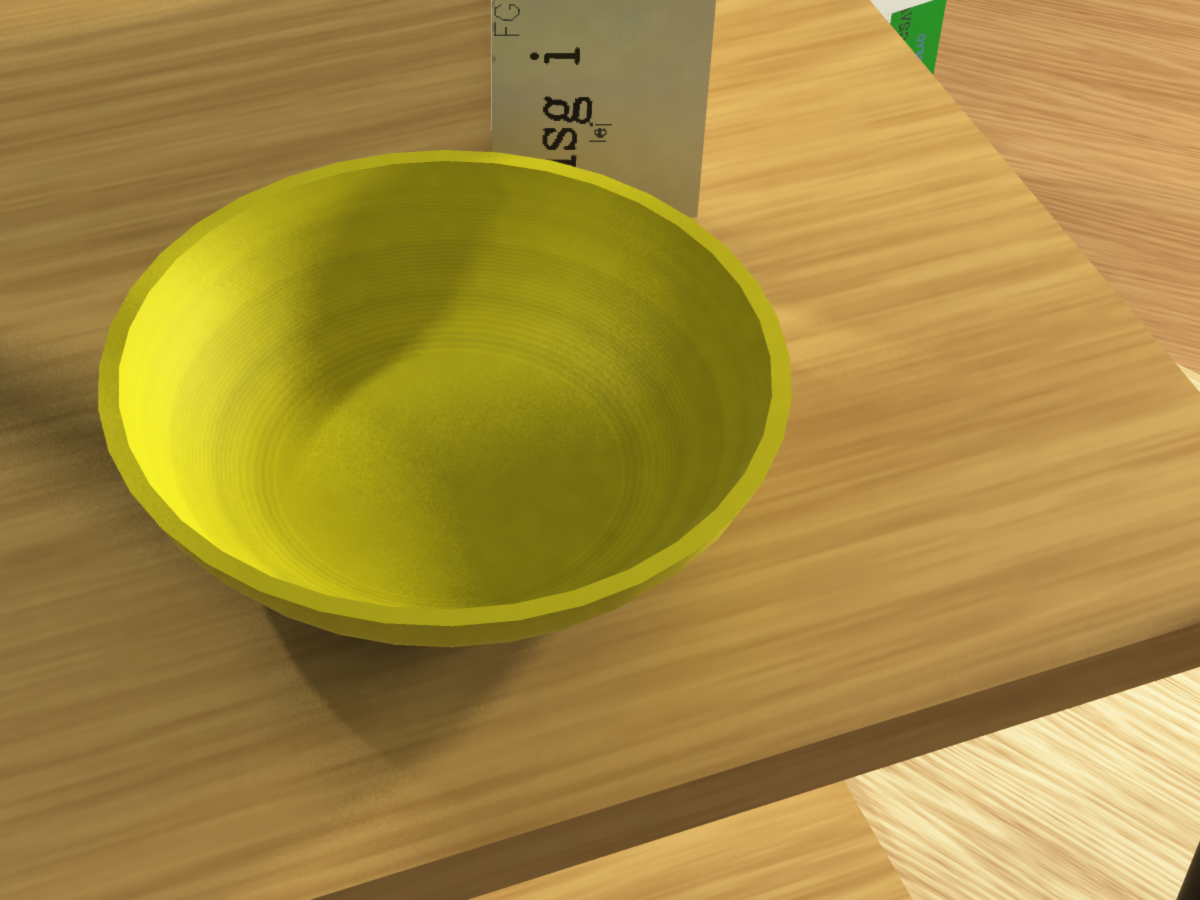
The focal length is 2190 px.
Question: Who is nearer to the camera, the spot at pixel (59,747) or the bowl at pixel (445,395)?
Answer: the spot at pixel (59,747)

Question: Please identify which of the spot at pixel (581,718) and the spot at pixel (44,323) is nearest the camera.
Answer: the spot at pixel (581,718)

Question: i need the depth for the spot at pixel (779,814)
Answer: 571 millimeters

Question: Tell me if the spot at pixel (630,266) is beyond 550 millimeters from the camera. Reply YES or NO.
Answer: NO

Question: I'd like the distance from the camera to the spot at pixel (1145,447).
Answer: 364 millimeters

